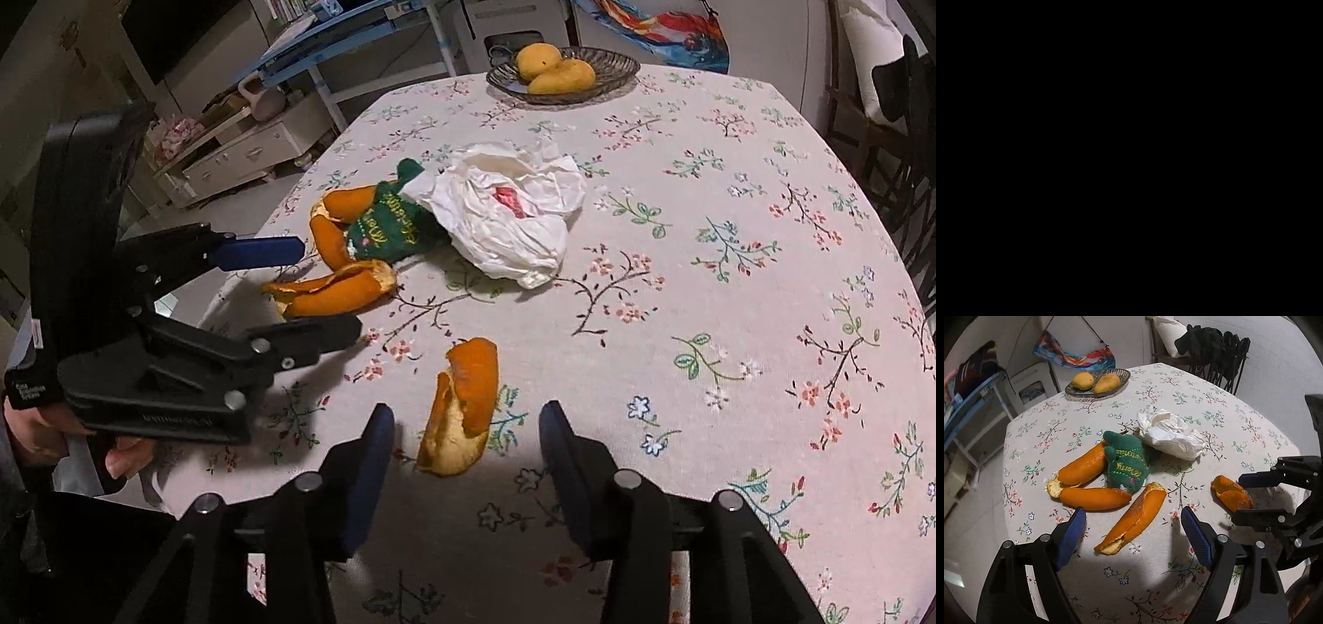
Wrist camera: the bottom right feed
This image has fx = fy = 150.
Q: Which one is closer to the lens, the woven dish at (1124, 374) or the green cloth pouch at (1126, 463), in this image?
A: the green cloth pouch
Q: is the green cloth pouch at (1126, 463) over 20 millimeters wide
Return a boolean.
A: true
Q: Estimate depth: the long peel at (1145, 505).
A: about 118 millimeters
Q: Need the closer of the crumpled white plastic bag at (1171, 434) and the flowered tablecloth at (1216, 394) to the camera.
A: the crumpled white plastic bag
